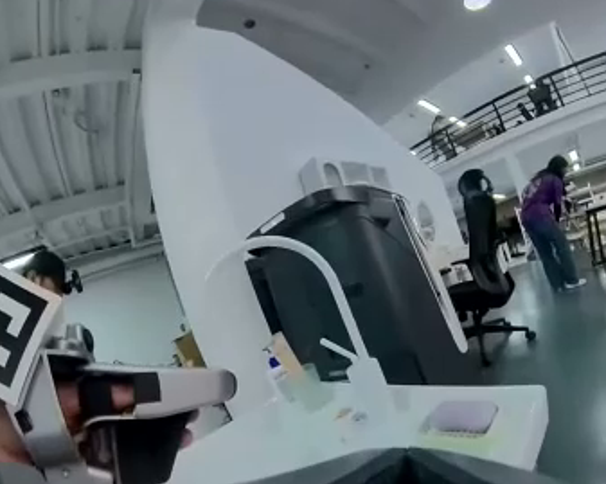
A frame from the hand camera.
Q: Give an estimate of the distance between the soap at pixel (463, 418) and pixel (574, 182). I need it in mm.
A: 5574 millimeters
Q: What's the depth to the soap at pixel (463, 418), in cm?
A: 25.7 centimeters
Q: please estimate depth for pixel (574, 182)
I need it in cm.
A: 331.9 centimeters
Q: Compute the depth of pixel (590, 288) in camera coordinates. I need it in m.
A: 1.377 meters
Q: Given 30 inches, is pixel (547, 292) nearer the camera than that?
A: no
